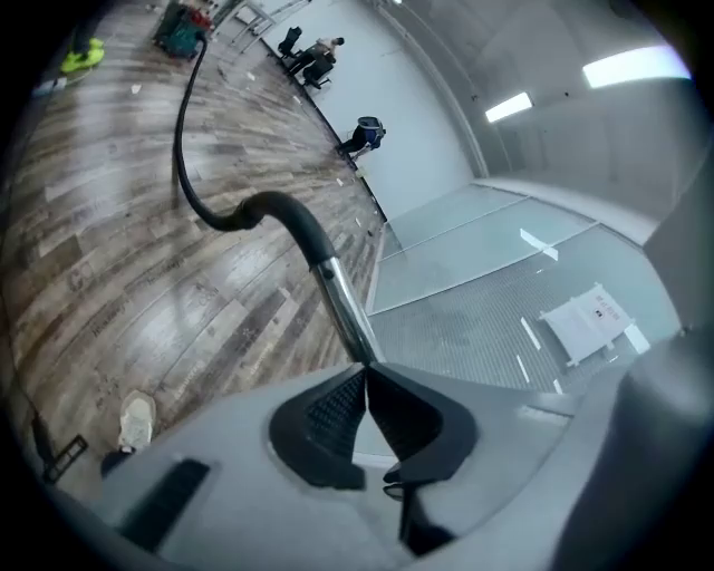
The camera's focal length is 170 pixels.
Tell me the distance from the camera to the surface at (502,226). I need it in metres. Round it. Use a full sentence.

The camera sees the surface at (502,226) at a depth of 1.4 m.

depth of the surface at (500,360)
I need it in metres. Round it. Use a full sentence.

The surface at (500,360) lies at roughly 0.7 m from the camera.

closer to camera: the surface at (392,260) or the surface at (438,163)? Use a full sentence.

Between the surface at (392,260) and the surface at (438,163), the one more in the foreground is the surface at (392,260).

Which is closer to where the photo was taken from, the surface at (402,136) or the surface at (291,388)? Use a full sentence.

Measured from the camera, the closer of the surface at (402,136) and the surface at (291,388) is the surface at (291,388).

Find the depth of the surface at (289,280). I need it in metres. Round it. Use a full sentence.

The range from the camera to the surface at (289,280) is 1.0 m.

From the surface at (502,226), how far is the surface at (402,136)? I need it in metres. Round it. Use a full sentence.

The 3D distance between the surface at (502,226) and the surface at (402,136) comes to 3.2 m.

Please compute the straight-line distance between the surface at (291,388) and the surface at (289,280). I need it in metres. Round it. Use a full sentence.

As the crow flies, the surface at (291,388) to the surface at (289,280) is 1.0 m.

